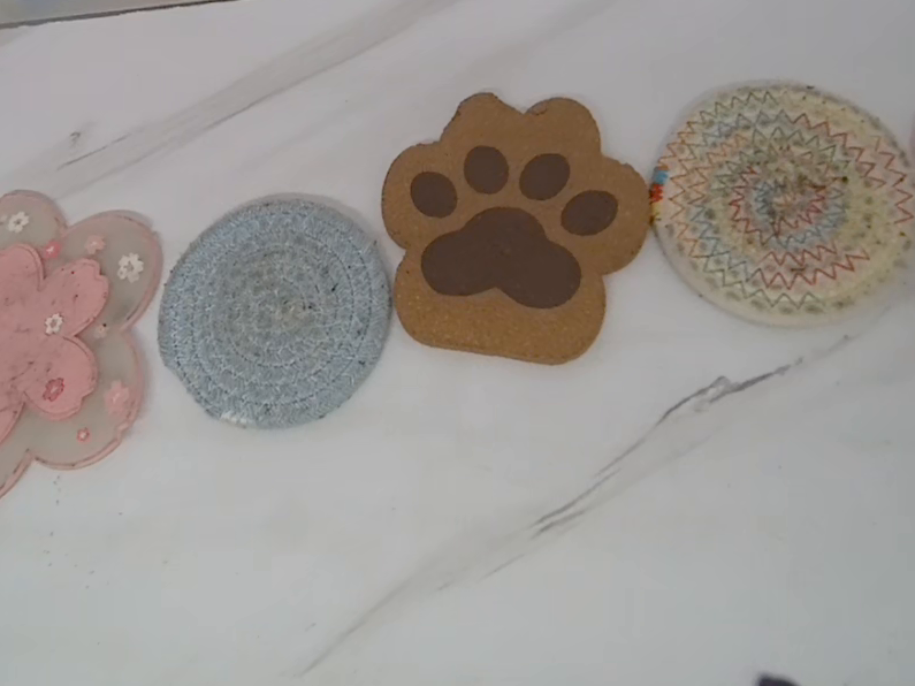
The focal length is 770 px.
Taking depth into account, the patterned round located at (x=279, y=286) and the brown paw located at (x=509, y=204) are eleven centimetres apart.
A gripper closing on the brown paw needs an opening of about eleven centimetres.
